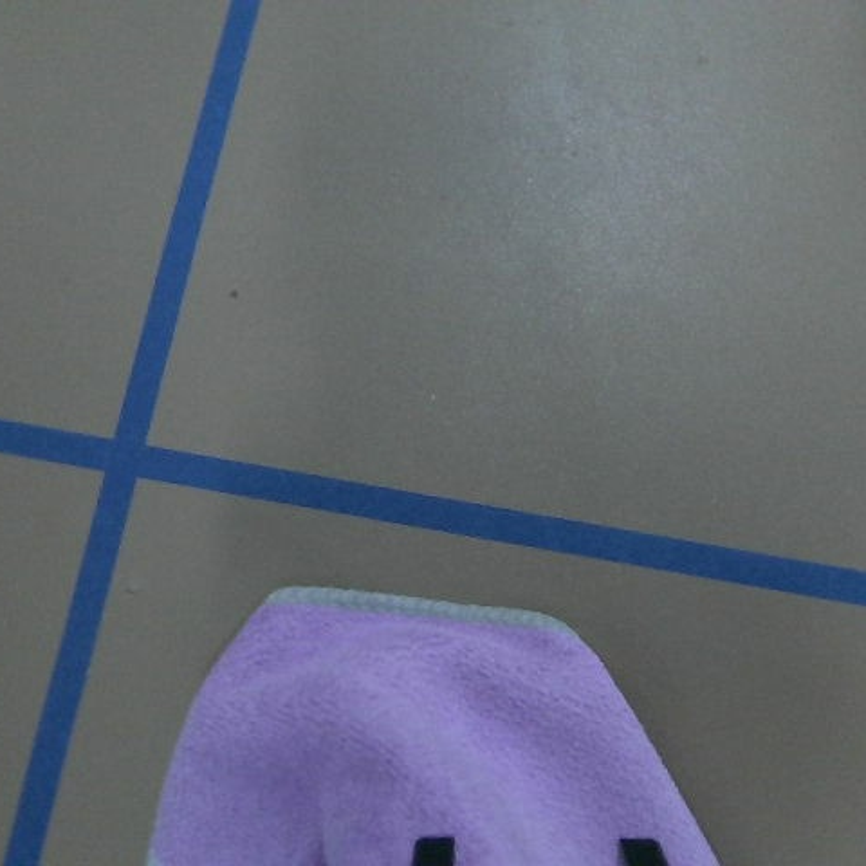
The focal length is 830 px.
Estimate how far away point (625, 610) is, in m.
0.25
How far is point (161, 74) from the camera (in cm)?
27.7
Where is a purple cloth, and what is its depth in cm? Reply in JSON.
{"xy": [363, 722], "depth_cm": 19.4}
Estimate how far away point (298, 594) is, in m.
0.24
